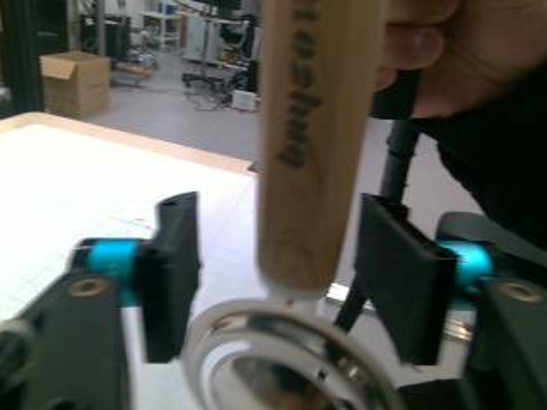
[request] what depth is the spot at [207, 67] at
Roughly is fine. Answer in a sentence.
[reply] The spot at [207, 67] sits 4.34 m from the camera.
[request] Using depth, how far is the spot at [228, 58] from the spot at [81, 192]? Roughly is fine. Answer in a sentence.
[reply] The spot at [228, 58] and the spot at [81, 192] sit about 4.23 m from each other.
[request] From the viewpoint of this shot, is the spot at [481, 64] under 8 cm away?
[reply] no
